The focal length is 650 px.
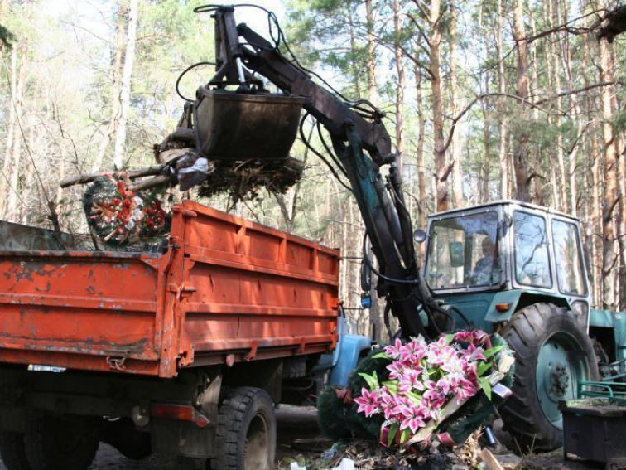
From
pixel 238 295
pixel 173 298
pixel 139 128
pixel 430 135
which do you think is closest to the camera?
pixel 173 298

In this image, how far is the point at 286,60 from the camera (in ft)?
18.3

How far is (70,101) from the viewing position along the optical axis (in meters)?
24.1

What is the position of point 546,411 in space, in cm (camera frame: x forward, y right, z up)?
(622, 223, -169)

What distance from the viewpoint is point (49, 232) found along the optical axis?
6.28 meters

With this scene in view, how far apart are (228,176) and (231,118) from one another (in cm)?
112

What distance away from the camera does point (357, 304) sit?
36.5 m

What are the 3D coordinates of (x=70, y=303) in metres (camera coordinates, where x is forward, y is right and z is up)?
(3.95, -1.48, -0.42)

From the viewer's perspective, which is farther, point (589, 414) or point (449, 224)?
point (449, 224)

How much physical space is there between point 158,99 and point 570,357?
58.1ft

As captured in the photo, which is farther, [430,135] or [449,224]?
[430,135]

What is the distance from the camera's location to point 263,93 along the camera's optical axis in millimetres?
5265

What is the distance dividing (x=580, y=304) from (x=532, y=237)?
1.09 meters

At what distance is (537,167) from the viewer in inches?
808

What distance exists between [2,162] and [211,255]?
27.0m

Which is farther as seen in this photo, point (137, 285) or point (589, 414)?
point (589, 414)

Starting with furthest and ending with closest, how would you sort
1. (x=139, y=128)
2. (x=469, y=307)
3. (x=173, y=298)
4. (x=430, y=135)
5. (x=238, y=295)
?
(x=430, y=135) > (x=139, y=128) > (x=469, y=307) > (x=238, y=295) > (x=173, y=298)

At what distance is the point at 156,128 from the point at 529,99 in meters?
10.3

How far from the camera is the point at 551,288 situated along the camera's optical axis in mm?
6924

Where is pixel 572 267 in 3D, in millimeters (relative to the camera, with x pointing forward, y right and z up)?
(7394, 2951, -367)

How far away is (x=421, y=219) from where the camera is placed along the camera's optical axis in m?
15.7

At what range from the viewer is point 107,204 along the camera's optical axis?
5.87 meters

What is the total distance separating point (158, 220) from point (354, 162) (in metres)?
1.86
